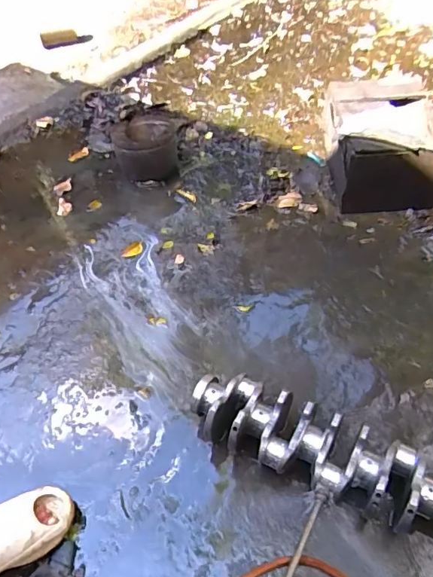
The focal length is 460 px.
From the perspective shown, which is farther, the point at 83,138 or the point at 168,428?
the point at 83,138

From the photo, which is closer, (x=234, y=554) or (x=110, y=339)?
(x=234, y=554)

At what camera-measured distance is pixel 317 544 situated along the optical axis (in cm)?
79.1

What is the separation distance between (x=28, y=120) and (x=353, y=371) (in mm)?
1636

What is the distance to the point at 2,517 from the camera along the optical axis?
79.5 centimetres

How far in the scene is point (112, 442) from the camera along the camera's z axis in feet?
3.193

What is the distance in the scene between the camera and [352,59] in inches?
81.19

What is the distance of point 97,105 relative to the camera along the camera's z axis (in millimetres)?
1953

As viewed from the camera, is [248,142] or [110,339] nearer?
[110,339]

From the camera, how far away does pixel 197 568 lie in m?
0.784

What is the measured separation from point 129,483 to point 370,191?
39.25 inches

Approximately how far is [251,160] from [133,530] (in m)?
1.247

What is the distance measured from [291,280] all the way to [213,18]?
1782 mm

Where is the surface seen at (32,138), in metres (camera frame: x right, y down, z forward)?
(-0.732, -0.595, 1.866)

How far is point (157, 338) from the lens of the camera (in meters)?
1.124

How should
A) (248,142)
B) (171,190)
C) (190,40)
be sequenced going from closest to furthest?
(171,190) < (248,142) < (190,40)

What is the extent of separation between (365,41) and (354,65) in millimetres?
262

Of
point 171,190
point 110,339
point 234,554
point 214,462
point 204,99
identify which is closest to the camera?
point 234,554

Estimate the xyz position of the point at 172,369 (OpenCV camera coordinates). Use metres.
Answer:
(-0.104, 0.191, 1.064)

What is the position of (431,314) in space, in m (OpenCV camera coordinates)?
(0.525, 0.065, 1.125)

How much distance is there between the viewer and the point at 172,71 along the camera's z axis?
2.165m

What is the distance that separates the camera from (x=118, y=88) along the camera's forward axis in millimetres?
2045

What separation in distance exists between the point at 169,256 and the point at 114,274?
16.7cm
